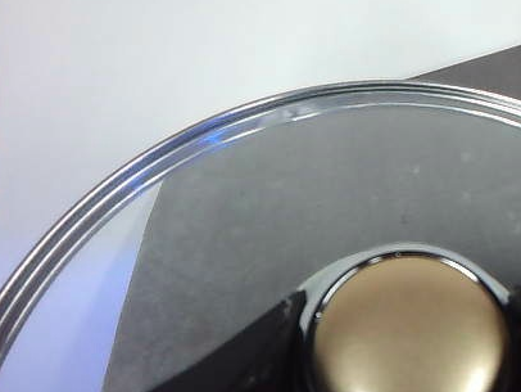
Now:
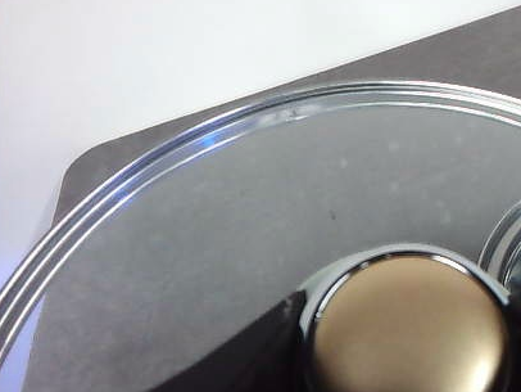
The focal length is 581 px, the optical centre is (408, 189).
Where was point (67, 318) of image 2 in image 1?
[152, 301]
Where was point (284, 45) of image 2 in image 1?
[364, 53]
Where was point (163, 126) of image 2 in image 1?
hidden
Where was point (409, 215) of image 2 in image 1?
[482, 222]
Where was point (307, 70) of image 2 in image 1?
[384, 77]
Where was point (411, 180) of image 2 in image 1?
[485, 188]
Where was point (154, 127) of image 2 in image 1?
hidden
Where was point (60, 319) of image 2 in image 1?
[146, 301]
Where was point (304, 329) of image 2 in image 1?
on the gripper
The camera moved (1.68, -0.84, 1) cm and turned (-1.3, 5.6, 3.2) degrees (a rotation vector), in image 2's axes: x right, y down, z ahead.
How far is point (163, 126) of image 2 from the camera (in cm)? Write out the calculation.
Match in image 1: hidden, so can't triangulate
Estimated depth ~ 85.5 cm
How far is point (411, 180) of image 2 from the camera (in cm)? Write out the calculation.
Match in image 1: (485, 188)
Lens distortion: small
Corrected for the turn = (485, 188) rotated by (1.3, -5.6, -3.2) degrees = (427, 172)
Parallax in x = 427 - 411 = 16 px
Pixels from centre = 427 - 408 = 19 px
Depth = (focal length * move right - pixels from centre * move ahead) / parallax = (581 * 1.68 - 19 * 1) / 16 = (976.08 - 19) / 16 = 957.08 / 16 = 59.8 cm
